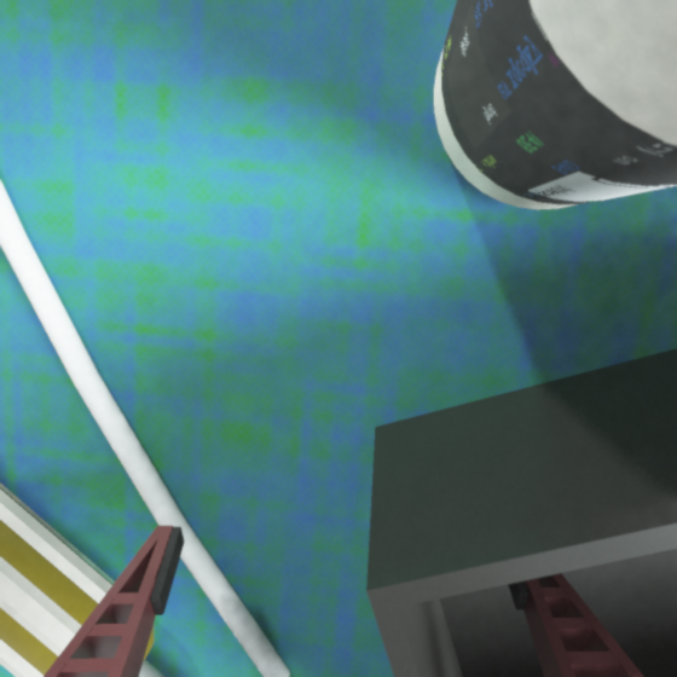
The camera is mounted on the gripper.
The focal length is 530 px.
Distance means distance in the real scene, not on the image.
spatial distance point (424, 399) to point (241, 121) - 7 centimeters
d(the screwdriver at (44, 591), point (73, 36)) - 12 centimeters
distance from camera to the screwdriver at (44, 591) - 12 centimeters
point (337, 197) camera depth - 12 centimeters
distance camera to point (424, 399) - 12 centimeters
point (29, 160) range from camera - 12 centimeters
